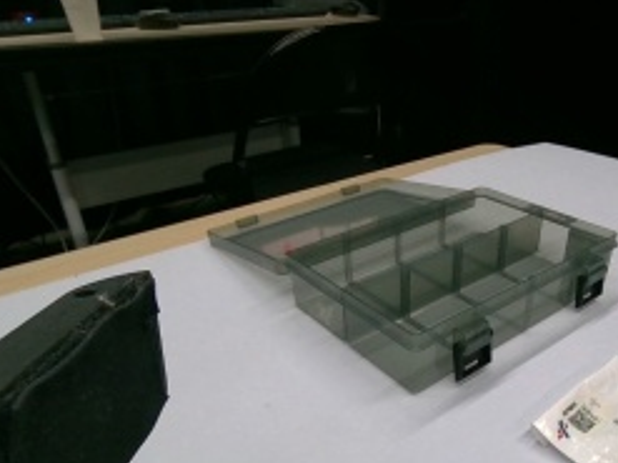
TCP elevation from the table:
141 mm.
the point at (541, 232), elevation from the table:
22 mm.
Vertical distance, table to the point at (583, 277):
25 mm.
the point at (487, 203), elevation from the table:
30 mm.
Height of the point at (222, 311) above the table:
0 mm.
